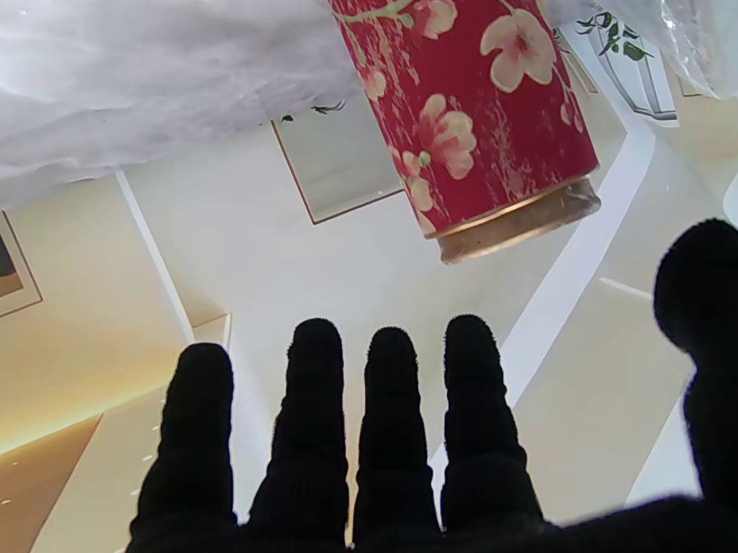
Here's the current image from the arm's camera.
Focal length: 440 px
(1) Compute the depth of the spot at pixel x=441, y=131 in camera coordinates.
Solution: ~20.3 centimetres
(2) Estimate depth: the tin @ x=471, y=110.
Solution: ~19.5 centimetres
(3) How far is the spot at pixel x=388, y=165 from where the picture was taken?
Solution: ~51.5 centimetres
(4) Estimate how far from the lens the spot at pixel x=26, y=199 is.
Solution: ~42.1 centimetres
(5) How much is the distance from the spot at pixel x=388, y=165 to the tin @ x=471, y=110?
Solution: ~32.5 centimetres
